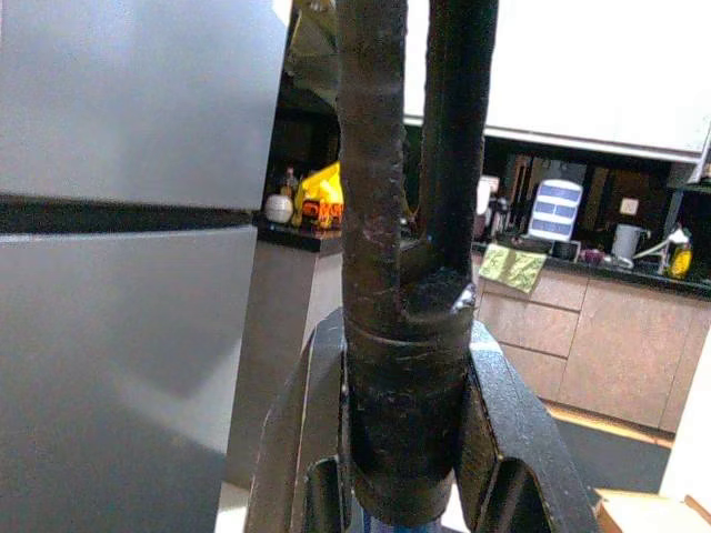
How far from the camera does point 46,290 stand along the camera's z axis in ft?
1.582

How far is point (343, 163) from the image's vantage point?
0.060 m

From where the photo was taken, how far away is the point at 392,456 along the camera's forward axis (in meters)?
0.075

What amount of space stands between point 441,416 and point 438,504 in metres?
0.024

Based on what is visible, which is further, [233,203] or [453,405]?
[233,203]

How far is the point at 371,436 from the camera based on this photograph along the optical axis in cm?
7.4

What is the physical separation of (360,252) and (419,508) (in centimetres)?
5.2

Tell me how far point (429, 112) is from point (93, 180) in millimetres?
559

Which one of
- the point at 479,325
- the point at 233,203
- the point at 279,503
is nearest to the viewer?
the point at 279,503

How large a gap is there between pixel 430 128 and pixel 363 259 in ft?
0.074

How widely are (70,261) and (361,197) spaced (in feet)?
1.799

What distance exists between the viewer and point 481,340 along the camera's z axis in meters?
0.085

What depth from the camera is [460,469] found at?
0.077 m

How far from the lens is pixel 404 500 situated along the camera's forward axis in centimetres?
8.0

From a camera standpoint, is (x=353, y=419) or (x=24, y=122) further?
(x=24, y=122)

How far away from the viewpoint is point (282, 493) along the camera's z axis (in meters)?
0.060

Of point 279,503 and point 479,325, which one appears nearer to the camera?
point 279,503

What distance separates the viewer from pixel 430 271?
7.1cm

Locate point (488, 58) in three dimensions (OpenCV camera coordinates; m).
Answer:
(0.019, -0.029, 0.062)

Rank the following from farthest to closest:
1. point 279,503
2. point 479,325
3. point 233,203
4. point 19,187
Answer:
point 233,203, point 19,187, point 479,325, point 279,503

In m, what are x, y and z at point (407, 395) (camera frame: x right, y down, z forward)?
(0.008, 0.020, 0.069)

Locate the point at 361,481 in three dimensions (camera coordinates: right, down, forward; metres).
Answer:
(0.001, 0.039, 0.081)

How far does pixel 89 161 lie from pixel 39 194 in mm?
70
